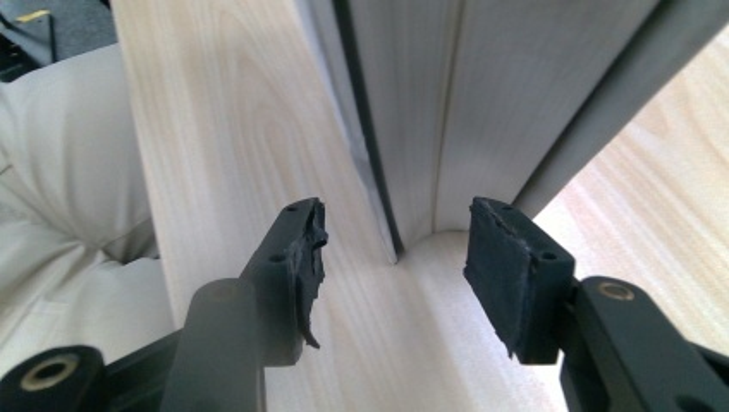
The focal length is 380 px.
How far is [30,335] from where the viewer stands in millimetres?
244

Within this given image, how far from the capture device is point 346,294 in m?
0.166

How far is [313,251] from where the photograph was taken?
9.2 cm

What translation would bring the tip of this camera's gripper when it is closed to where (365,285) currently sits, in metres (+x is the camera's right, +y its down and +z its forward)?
(-0.008, 0.029, 0.054)

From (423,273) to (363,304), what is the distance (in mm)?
30

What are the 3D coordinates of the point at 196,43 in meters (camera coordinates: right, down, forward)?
(-0.103, -0.100, 0.229)

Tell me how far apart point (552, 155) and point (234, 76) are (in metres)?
0.180

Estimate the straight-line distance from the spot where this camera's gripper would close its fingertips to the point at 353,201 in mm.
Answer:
71

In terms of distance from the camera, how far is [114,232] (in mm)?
330

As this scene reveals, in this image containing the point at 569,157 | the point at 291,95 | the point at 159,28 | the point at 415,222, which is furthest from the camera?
the point at 159,28

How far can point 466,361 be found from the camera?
151 mm

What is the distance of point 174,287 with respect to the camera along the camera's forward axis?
0.177 meters

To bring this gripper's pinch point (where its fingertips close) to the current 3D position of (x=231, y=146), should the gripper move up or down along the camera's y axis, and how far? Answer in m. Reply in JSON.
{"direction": "up", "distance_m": 0.038}

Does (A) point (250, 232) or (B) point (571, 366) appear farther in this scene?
(A) point (250, 232)

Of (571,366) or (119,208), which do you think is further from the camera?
(119,208)

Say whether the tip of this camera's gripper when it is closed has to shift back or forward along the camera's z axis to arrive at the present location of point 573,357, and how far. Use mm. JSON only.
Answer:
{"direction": "back", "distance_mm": 43}

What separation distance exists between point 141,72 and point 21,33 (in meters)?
1.478

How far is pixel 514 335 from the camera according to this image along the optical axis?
79 millimetres

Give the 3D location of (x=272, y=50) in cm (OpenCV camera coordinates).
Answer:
(-5.4, -9.2, 22.0)

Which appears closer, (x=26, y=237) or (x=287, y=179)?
(x=287, y=179)

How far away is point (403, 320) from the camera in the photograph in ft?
0.524

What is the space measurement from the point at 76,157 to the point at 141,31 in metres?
0.136

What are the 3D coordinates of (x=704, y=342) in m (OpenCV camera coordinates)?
(0.131, 0.053, 0.143)

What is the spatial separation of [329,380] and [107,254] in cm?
28.4

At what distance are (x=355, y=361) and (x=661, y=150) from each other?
6.61 inches

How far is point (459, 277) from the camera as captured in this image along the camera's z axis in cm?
16.3

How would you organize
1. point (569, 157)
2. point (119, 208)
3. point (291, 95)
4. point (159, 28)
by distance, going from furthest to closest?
1. point (119, 208)
2. point (159, 28)
3. point (291, 95)
4. point (569, 157)
